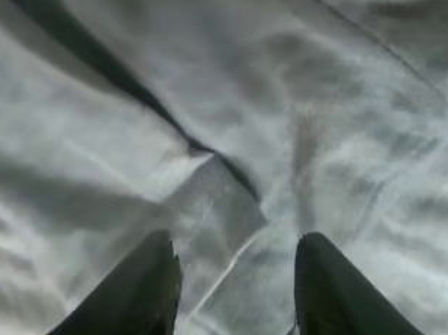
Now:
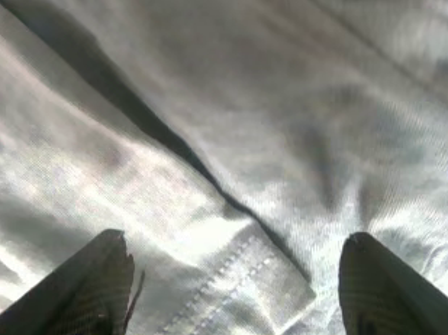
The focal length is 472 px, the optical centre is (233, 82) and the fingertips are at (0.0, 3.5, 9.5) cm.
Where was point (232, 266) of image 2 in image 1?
[195, 201]
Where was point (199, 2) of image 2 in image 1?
out of view
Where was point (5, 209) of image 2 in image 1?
out of view
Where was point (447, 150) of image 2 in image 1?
[380, 84]
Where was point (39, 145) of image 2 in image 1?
[18, 102]
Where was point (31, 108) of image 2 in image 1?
[8, 68]
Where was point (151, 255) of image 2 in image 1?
[126, 198]
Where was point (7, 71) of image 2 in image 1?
out of view
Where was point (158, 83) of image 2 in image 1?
[122, 39]
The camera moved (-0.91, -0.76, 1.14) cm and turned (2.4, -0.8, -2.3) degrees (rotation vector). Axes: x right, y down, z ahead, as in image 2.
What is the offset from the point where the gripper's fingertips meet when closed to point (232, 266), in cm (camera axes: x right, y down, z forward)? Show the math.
Same point in image 1: (195, 201)
Lens distortion: small
With the camera's turn undone = (195, 201) rotated by (-2.4, 0.8, 2.3) degrees = (196, 221)
Parallax in y = 221 - 266 = -45 px
Pixels from centre = 221 - 82 = 139 px
Depth = (focal length * move down - pixels from centre * move ahead) / parallax = (472 * (-0.76) - 139 * 1.14) / (-45) = (-358.72 - 158.46) / (-45) = -517.18 / (-45) = 11.5 cm
Right of the camera = (x - centre x) * depth / focal length = (232 - 233) * 11.5 / 472 = 0.0 cm
Down from the camera = (y - centre y) * depth / focal length = (266 - 82) * 11.5 / 472 = 4.5 cm
From the fingertips = (right, down, depth) - fingertips = (0.0, 4.5, 11.5) - (0.0, 3.5, 9.5) = (0.0, 1.0, 2.0) cm
Between the fingers? maybe
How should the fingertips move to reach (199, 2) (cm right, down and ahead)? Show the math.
Same point in image 1: out of view, so can't triangulate
Estimated depth ~ 10.8 cm
Right of the camera = (x - centre x) * depth / focal length = (199 - 233) * 10.8 / 472 = -0.8 cm
Down from the camera = (y - centre y) * depth / focal length = (2 - 82) * 10.8 / 472 = -1.8 cm
From the fingertips = (right, down, depth) - fingertips = (-0.8, -1.8, 10.8) - (0.0, 3.5, 9.5) = (-0.8, -5.3, 1.3) cm
Between the fingers? no
